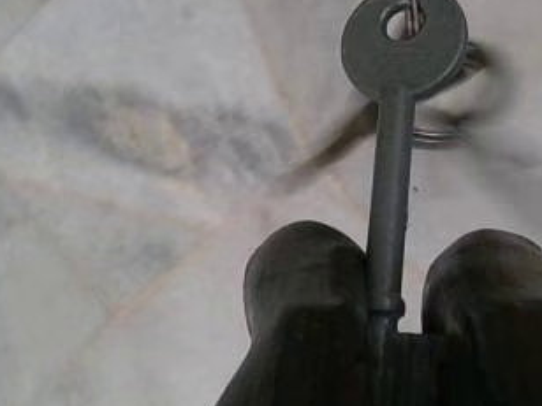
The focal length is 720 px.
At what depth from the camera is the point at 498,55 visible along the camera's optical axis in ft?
2.169

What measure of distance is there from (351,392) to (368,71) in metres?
0.051

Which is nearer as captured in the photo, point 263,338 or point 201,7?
point 263,338

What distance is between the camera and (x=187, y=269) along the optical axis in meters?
0.730

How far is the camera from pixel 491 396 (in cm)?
6.4

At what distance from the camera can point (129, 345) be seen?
740 mm

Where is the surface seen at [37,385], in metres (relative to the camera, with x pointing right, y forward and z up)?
(-0.243, 0.768, -0.192)

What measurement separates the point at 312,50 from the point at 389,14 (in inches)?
24.79

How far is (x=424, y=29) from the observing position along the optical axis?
99 mm

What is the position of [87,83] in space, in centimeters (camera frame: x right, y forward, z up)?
(-19.7, 80.0, 12.9)

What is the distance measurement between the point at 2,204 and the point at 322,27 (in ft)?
1.309

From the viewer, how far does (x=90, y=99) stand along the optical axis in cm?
79.5

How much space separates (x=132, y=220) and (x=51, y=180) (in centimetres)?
10.9

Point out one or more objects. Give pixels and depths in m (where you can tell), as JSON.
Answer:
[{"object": "blurred key ring", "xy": [461, 99]}, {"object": "grey metal key", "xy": [403, 48], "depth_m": 0.099}]

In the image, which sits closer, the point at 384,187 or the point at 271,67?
the point at 384,187

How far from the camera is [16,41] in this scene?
841 mm

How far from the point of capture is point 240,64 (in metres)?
0.743

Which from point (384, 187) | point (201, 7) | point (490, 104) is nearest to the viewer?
point (384, 187)
